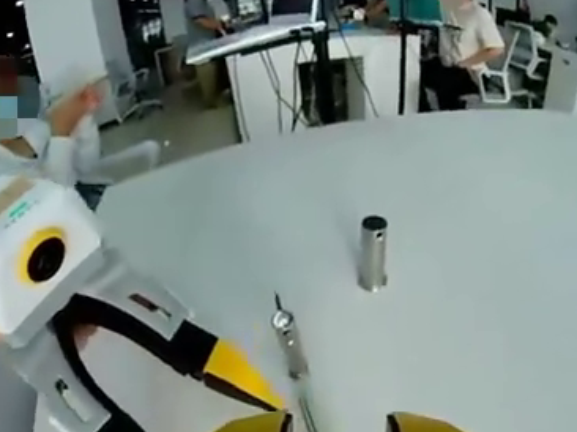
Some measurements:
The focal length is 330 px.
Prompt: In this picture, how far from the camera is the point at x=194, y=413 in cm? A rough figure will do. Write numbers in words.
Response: twenty centimetres

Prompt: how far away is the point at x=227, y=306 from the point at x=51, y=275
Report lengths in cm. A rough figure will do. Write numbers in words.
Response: eighteen centimetres

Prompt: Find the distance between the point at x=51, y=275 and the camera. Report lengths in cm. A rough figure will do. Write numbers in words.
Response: twelve centimetres

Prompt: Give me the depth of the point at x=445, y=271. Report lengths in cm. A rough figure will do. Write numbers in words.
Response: twenty-eight centimetres

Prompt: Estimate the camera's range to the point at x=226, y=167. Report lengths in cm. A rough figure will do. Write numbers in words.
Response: fifty centimetres

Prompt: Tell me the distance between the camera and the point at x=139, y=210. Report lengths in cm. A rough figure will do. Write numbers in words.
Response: forty-five centimetres

